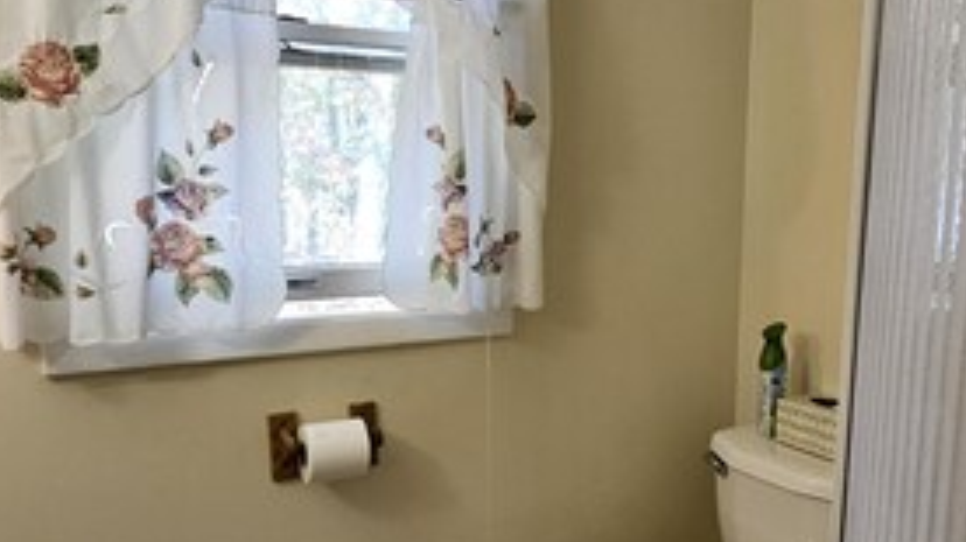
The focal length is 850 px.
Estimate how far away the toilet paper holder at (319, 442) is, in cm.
153.2
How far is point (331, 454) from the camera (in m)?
1.507
